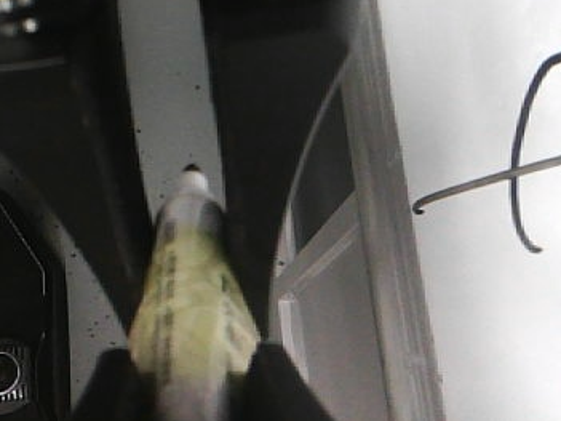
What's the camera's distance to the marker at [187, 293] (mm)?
117 mm

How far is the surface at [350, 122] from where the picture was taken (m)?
0.304 m

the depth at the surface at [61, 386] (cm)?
96.7 cm

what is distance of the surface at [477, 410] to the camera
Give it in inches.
10.4 in

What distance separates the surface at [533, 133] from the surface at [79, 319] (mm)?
880 mm

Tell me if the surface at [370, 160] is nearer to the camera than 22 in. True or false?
true

